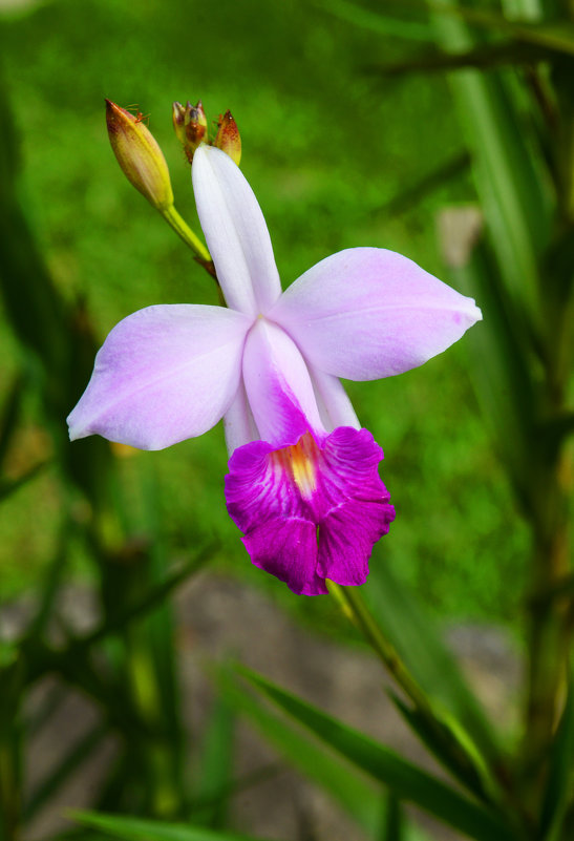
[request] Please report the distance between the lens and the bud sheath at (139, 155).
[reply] 225 mm
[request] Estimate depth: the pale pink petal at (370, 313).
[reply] 232 mm
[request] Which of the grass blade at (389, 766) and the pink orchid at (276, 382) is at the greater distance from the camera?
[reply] the grass blade
